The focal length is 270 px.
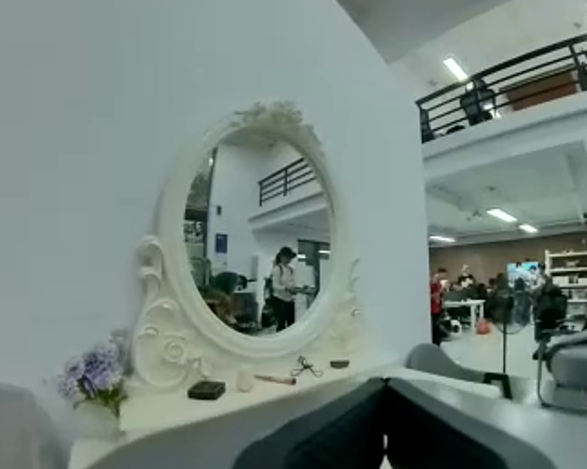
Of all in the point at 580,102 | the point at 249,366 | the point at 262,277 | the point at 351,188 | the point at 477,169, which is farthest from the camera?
the point at 477,169

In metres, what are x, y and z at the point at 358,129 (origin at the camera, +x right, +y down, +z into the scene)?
(0.236, -0.406, 1.000)

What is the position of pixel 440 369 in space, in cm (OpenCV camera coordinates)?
(60.3, 59.8, 98.5)

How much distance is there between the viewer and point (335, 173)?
875mm

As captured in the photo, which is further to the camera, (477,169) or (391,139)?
(477,169)

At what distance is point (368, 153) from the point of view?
1.010 m

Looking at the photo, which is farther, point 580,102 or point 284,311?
point 580,102

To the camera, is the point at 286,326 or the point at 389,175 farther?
the point at 389,175

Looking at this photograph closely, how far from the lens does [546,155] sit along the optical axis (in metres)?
1.999

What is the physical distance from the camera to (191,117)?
68.0cm

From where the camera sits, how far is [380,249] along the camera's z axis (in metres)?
0.979

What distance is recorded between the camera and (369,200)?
0.980 metres

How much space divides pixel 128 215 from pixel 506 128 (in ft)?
10.366

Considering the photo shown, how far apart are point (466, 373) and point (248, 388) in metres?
0.995

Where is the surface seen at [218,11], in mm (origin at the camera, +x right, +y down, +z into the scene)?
(-266, -664, 734)

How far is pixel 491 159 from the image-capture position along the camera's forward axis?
2.381m

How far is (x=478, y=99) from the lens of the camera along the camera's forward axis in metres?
2.620

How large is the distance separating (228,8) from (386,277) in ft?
3.492

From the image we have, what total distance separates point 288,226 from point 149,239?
1.226 ft

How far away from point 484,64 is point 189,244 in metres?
5.474

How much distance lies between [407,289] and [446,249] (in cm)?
516.8

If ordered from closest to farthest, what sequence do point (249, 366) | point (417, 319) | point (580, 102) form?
point (249, 366) → point (417, 319) → point (580, 102)

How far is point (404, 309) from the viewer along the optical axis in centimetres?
102.4
